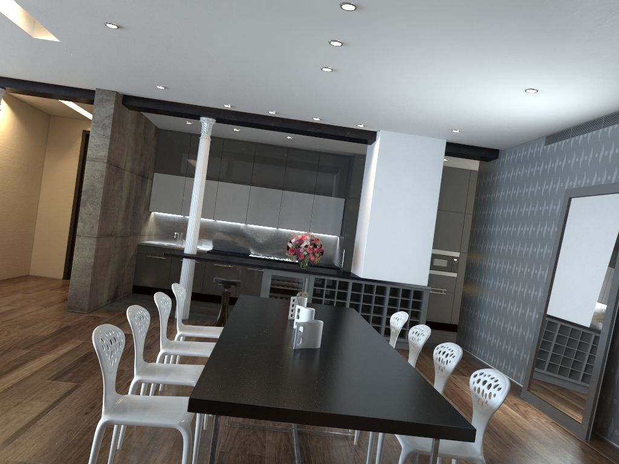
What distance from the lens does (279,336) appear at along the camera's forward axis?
3.65 meters

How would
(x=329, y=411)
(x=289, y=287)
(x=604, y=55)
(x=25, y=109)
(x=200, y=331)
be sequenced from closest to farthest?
(x=329, y=411), (x=604, y=55), (x=200, y=331), (x=289, y=287), (x=25, y=109)

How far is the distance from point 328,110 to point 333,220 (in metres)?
3.66

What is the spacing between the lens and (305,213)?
10025 mm

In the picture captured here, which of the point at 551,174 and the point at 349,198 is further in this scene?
the point at 349,198

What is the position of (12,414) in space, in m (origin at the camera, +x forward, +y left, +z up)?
(3.56, 1.97, -1.21)

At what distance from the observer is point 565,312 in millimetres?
5337

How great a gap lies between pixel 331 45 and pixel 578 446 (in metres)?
3.87

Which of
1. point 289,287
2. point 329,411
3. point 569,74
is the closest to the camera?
point 329,411

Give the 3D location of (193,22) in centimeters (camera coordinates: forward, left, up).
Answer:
(426, 92, 167)

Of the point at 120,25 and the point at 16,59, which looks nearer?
the point at 120,25

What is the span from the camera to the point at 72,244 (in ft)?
33.0

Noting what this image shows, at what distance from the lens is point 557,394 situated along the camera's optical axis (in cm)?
518

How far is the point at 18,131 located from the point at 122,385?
6.20 meters

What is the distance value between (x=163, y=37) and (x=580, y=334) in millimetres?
4676

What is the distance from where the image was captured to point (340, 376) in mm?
2806

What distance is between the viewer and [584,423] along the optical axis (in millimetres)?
4658

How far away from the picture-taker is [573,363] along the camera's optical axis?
16.5 feet

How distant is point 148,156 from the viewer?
9312 millimetres

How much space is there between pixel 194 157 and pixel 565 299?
6806mm

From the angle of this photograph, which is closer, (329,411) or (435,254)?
(329,411)

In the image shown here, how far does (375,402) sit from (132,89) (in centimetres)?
582

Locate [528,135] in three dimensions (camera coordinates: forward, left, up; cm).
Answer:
(656, -268, 119)
